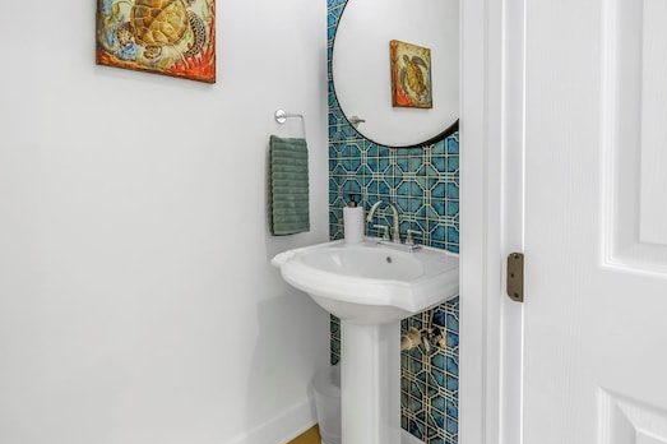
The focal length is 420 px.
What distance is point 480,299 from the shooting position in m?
0.84

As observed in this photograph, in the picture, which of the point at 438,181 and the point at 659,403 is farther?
the point at 438,181

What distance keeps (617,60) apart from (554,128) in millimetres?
124

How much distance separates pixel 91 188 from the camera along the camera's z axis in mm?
1214

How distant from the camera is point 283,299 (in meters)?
1.76

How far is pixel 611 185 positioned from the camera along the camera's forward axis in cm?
68

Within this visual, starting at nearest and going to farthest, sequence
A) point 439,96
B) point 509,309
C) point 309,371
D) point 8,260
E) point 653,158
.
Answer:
1. point 653,158
2. point 509,309
3. point 8,260
4. point 439,96
5. point 309,371

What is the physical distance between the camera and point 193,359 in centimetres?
147

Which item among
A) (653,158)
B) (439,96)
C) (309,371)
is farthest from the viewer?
(309,371)

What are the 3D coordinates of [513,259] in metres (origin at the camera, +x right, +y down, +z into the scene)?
(0.33, 0.07, 0.79)

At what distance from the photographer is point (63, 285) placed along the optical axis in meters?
1.18

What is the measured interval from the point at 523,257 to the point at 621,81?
1.02ft

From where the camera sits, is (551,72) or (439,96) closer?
(551,72)

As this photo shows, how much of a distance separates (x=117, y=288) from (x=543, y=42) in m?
1.27

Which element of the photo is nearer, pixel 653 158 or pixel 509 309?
pixel 653 158

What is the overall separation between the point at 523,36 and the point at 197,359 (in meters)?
1.36

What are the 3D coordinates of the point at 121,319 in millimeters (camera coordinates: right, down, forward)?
(-664, 306, 1301)

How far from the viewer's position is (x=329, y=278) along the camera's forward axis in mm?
1155

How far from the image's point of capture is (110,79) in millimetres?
1231

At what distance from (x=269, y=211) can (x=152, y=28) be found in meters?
0.73

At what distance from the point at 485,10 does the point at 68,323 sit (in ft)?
4.28

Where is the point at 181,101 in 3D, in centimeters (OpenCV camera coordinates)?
(-50, -40, 139)

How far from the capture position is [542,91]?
2.42 ft
